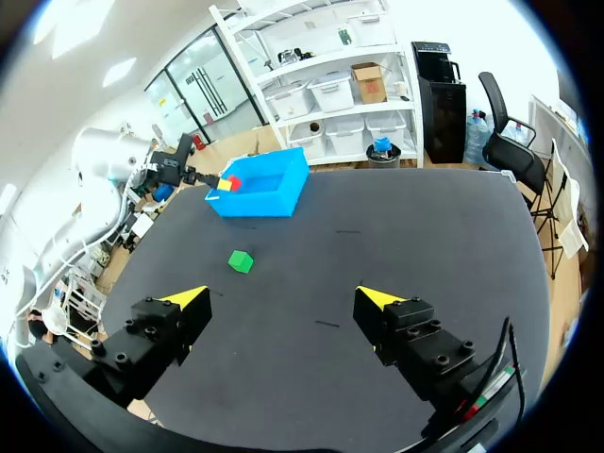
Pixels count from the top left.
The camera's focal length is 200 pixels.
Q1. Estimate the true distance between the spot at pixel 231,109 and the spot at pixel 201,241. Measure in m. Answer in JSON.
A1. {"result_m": 3.79}

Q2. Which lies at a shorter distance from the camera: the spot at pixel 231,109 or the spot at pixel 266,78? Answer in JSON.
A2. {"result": "spot at pixel 266,78"}

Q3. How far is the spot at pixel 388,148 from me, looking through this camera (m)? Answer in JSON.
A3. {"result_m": 1.22}

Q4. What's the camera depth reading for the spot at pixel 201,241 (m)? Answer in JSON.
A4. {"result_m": 0.48}

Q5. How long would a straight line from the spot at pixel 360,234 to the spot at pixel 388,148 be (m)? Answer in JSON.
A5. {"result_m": 1.18}

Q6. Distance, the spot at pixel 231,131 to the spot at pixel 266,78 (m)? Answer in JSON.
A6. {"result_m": 2.90}

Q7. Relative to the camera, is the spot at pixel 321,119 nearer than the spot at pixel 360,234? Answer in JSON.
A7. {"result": false}

